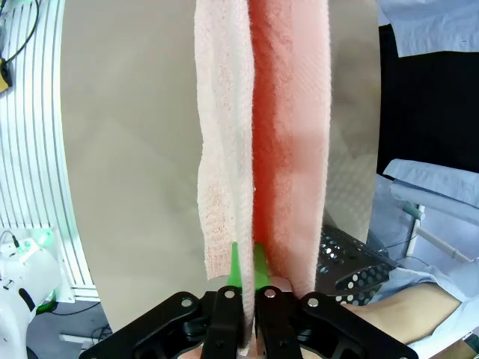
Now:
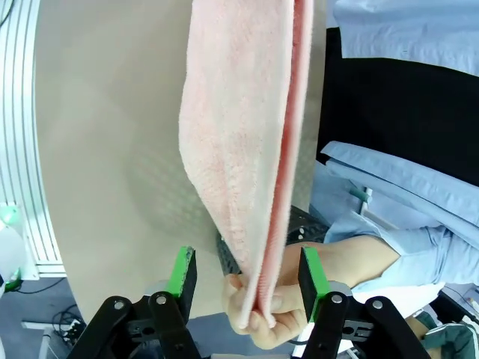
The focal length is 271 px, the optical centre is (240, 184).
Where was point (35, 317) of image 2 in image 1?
[74, 330]
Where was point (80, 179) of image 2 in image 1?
[112, 205]
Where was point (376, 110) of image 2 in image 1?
[441, 117]
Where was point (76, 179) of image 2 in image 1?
[108, 205]
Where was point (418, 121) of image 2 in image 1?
out of view
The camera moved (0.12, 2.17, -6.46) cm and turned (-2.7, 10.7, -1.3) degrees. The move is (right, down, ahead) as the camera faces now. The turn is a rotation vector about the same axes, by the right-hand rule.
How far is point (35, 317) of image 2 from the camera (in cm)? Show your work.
In image 1: (74, 330)
Lens distortion: too large to triangulate
Estimated depth ≈ 144.9 cm
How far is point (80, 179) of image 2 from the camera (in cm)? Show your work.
In image 1: (112, 205)
Lens distortion: too large to triangulate
Estimated depth ≈ 46.0 cm
